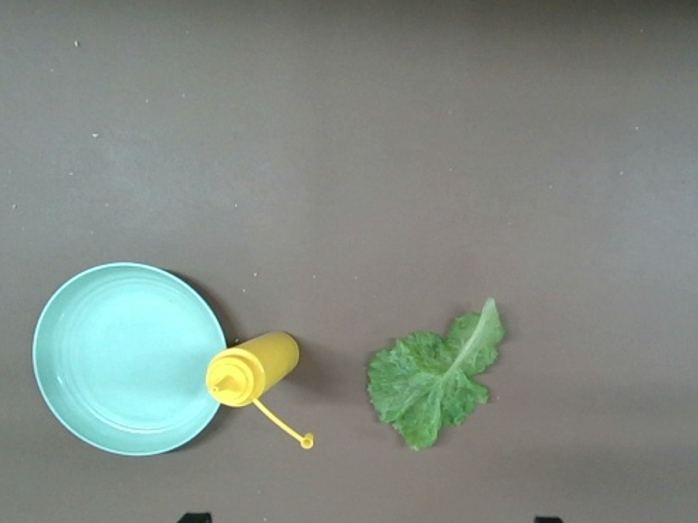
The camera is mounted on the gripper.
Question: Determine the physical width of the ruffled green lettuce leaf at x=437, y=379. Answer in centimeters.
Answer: 13.9 centimeters

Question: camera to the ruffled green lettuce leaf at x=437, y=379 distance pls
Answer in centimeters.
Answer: 55.6 centimeters

